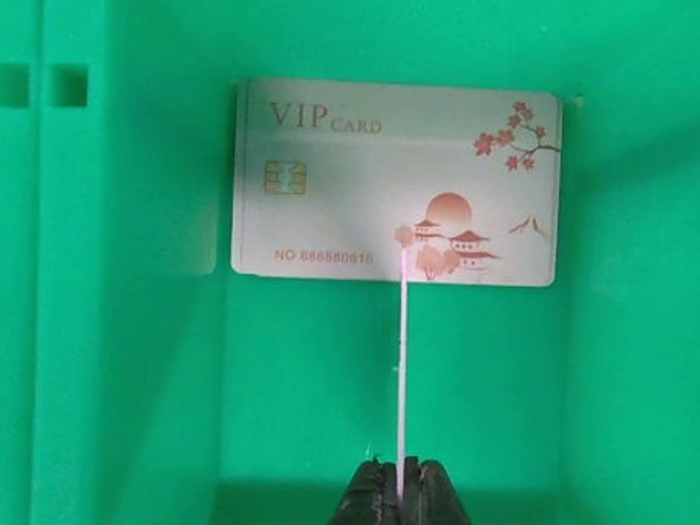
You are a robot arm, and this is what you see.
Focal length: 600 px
<question>Please, the length of the card seen at column 356, row 172 (cm)?</question>
<answer>9.0 cm</answer>
<question>Could you tell me the width of the card seen at column 356, row 172 (cm)?</question>
<answer>5.4 cm</answer>
<question>Need depth of the card seen at column 356, row 172 from the camera. In cm, please.</question>
<answer>16.7 cm</answer>
